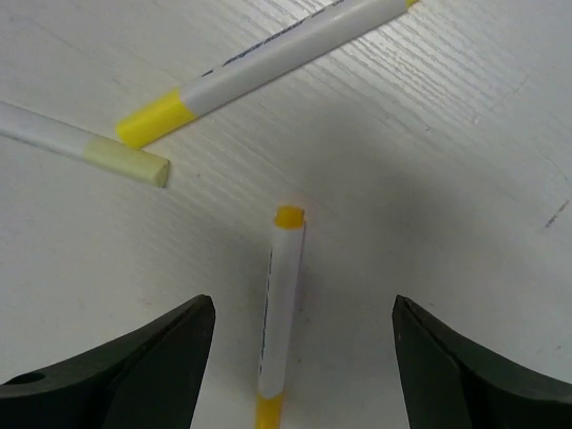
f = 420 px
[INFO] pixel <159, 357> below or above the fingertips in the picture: below
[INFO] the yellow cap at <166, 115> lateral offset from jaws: 2 inches to the left
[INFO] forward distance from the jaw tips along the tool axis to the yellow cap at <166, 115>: 2 inches
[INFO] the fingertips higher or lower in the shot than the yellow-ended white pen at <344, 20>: lower
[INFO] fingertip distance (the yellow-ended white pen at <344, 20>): 4 inches
